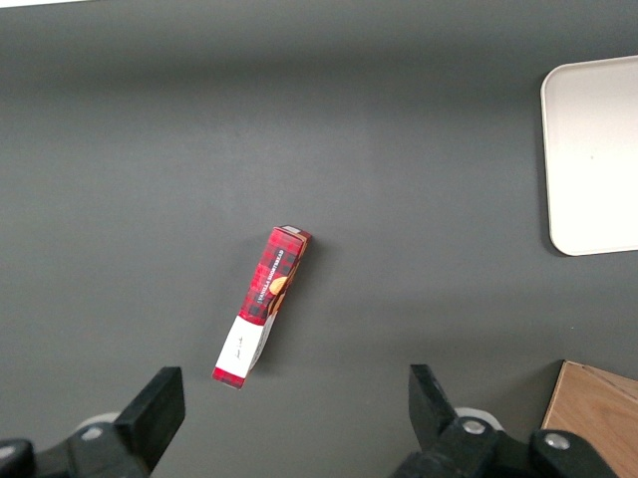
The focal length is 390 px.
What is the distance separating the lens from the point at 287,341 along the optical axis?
576 millimetres

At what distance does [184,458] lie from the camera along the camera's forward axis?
0.598 meters

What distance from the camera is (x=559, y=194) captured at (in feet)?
1.777

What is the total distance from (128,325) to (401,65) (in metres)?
0.549

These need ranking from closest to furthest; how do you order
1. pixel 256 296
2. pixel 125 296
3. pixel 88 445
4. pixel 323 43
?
pixel 88 445 → pixel 256 296 → pixel 323 43 → pixel 125 296

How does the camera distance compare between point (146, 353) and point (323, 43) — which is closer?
point (323, 43)

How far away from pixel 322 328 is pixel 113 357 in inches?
12.68

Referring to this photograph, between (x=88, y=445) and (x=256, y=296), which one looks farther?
(x=256, y=296)

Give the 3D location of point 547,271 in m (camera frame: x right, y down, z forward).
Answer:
(0.325, 0.039, 0.553)

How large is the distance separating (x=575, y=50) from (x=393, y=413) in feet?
1.901

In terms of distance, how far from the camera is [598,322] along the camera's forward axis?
0.557 m

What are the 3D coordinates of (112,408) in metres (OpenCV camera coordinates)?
(-0.338, 0.266, 0.620)

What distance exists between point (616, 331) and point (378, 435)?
0.380m

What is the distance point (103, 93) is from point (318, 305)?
437mm

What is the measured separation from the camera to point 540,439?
0.308ft

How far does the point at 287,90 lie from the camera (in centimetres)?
54.6

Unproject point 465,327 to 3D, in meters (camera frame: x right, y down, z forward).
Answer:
(0.210, 0.122, 0.565)

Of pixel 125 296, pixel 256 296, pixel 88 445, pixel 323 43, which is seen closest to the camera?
pixel 88 445

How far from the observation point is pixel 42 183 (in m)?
0.565

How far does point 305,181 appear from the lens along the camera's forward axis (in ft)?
1.820

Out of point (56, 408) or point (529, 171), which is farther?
point (56, 408)

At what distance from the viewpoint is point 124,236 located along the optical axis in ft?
1.862

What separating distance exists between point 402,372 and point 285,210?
30.5 centimetres
